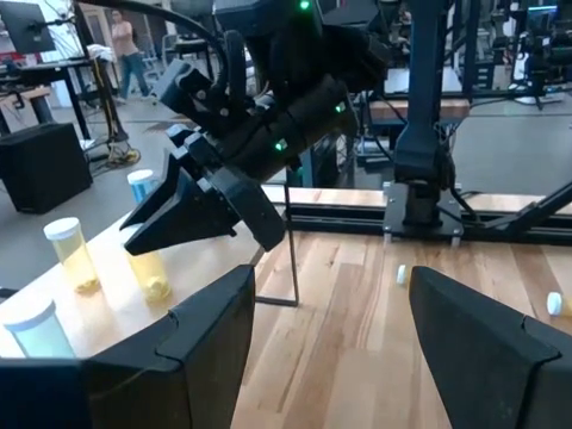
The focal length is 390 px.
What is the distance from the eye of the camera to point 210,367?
6.8cm

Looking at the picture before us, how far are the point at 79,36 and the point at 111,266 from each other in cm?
429.2

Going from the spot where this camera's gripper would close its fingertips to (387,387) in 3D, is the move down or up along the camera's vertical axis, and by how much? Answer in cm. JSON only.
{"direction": "down", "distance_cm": 15.6}

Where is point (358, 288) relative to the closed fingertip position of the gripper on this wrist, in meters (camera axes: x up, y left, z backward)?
(-0.083, -0.085, -0.421)

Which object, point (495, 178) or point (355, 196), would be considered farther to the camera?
point (495, 178)

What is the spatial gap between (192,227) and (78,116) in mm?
4293

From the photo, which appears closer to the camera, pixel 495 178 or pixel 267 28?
pixel 267 28

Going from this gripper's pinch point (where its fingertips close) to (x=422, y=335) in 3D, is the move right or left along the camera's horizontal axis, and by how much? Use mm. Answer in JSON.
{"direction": "right", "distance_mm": 19}

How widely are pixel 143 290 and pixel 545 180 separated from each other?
2.93 m

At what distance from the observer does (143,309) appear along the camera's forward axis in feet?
1.02

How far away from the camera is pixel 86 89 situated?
13.224 feet

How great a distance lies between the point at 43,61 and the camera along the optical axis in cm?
363.9

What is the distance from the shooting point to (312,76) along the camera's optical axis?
272mm

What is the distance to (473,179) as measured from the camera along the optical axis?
2.67 metres

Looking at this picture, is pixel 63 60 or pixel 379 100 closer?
pixel 379 100

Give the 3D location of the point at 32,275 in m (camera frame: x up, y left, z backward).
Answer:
(-0.333, 1.370, -2.143)

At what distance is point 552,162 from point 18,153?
12.586ft

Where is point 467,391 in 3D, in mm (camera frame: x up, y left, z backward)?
(-36, -37, -76)

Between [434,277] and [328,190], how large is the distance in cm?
73.9

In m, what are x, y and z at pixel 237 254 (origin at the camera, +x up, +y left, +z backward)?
(-0.038, 0.045, -0.371)

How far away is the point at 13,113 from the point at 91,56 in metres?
0.93

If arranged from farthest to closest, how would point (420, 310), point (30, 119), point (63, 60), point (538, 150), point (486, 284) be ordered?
point (63, 60)
point (30, 119)
point (538, 150)
point (486, 284)
point (420, 310)

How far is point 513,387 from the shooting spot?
0.205ft

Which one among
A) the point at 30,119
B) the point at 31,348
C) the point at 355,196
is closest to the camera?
the point at 31,348

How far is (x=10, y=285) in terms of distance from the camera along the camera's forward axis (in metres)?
2.08

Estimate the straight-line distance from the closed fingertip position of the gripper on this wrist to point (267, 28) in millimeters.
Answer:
200

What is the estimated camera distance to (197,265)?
0.36 metres
